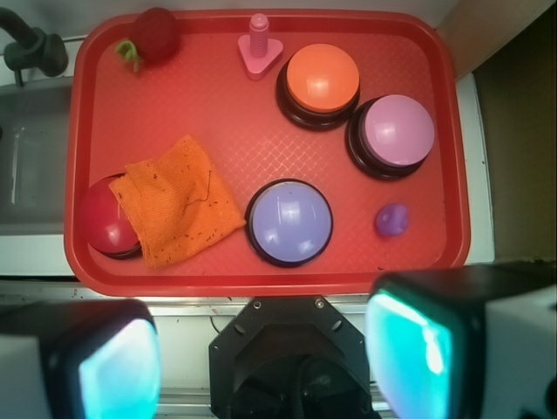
Q: Find the tray and give the pixel. Answer in JSON.
A: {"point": [261, 140]}
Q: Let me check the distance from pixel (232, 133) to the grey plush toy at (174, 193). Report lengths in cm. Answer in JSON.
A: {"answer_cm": null}
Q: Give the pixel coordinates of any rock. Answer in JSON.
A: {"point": null}
Q: purple button visible? Answer in JSON.
A: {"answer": true}
